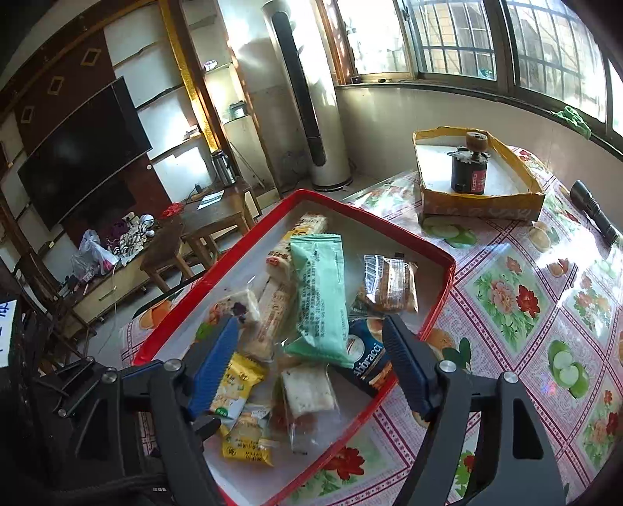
Compare the depth of the surface at (295, 253) and the surface at (146, 373). Which is farther?
Answer:
The surface at (295, 253)
Does the camera see the surface at (484, 301) from a shorter distance than the surface at (131, 151)?
Answer:
Yes
between the surface at (194, 230) and the surface at (164, 197) which is further from camera
Answer:
The surface at (164, 197)
